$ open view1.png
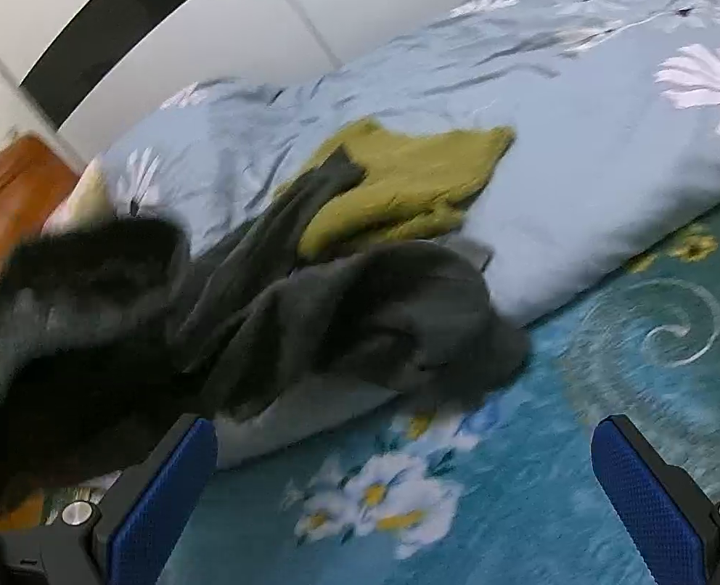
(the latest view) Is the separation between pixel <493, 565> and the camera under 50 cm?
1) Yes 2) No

1) Yes

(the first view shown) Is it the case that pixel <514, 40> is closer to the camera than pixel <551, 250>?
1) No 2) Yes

1) No

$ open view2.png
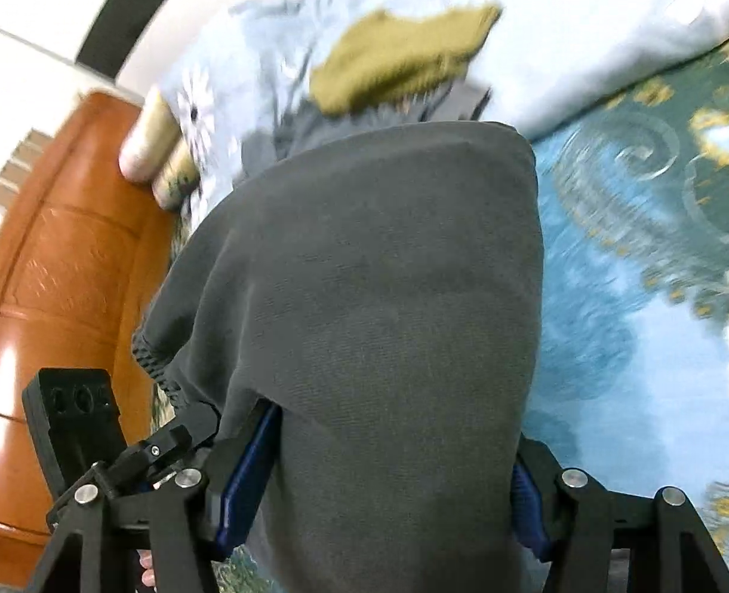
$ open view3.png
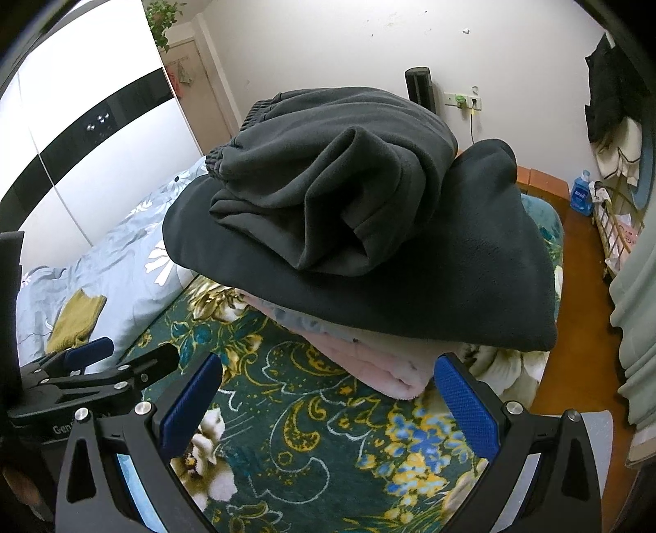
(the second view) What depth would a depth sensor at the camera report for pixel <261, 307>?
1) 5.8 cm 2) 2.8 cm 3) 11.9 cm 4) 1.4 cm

3) 11.9 cm

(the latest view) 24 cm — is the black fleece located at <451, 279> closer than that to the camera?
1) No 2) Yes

2) Yes

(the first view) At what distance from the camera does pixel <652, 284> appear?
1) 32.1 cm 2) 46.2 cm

1) 32.1 cm

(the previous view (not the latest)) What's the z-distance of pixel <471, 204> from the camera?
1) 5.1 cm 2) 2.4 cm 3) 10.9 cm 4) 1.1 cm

3) 10.9 cm

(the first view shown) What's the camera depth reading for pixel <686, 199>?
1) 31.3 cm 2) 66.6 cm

1) 31.3 cm

